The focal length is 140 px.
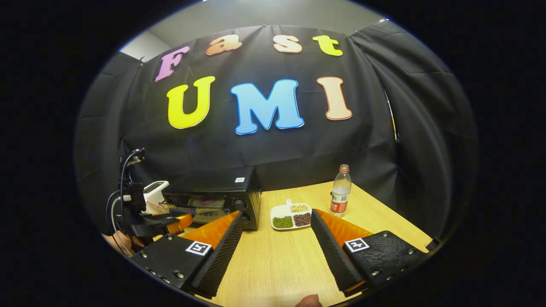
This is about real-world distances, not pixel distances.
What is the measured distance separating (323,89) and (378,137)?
19.49 inches

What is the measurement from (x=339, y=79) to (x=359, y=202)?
0.805m

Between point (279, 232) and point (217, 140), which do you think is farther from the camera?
point (217, 140)

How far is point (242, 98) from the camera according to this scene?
2.108 ft

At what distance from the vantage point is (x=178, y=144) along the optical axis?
67.7cm

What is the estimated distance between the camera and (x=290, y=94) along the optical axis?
662mm

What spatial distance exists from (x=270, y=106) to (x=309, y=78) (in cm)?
32.4

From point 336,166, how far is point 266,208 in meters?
0.499

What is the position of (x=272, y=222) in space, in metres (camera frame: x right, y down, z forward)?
(-0.006, 0.259, 0.424)

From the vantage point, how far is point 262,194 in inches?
27.08

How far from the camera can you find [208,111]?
2.162 feet

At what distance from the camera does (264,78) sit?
65.0 centimetres

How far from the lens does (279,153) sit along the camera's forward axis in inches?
28.54

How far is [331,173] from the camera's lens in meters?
0.766

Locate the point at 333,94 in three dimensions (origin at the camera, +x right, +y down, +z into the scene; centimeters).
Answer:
(35.8, -43.0, 68.6)

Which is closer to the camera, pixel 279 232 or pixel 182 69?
pixel 279 232

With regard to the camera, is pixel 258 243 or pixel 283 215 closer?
pixel 258 243
